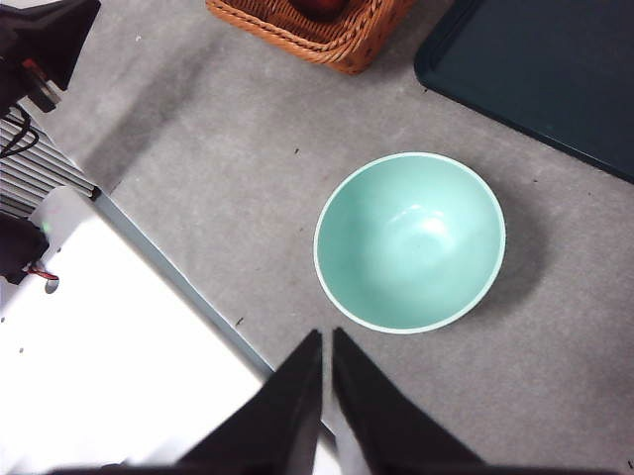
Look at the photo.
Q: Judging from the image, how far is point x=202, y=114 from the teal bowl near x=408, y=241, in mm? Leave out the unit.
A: 264
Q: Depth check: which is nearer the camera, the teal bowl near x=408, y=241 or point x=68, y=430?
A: teal bowl near x=408, y=241
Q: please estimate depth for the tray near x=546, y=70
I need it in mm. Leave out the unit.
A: 335
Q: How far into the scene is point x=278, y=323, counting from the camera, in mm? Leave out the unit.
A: 354
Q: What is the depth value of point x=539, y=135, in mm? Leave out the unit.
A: 319
